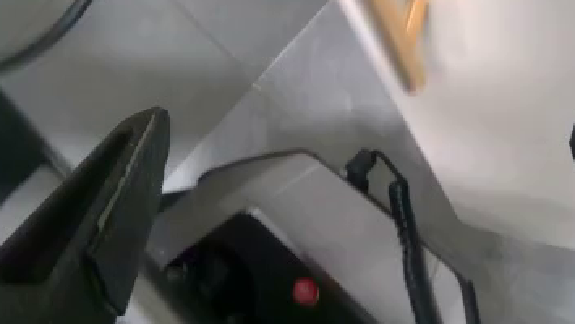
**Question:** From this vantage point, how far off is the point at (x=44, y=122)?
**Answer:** 80.2cm

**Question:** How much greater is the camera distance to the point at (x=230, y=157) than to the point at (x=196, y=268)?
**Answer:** 32.4cm

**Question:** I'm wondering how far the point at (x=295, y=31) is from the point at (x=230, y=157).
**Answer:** 26.5cm

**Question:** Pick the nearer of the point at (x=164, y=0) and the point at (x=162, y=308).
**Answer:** the point at (x=162, y=308)

